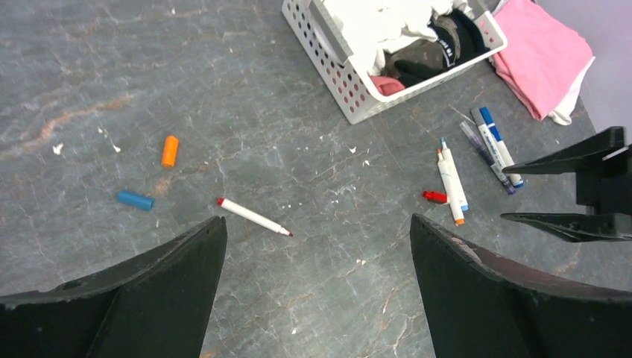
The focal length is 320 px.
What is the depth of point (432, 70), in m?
0.400
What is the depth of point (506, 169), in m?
0.391
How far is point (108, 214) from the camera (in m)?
0.298
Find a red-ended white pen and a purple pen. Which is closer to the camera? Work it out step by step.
Red-ended white pen: pixel (224, 203), depth ≈ 33.3 cm
Purple pen: pixel (472, 137), depth ≈ 51.0 cm
Compare the depths: 33.3 < 51.0
Closer to the camera: red-ended white pen
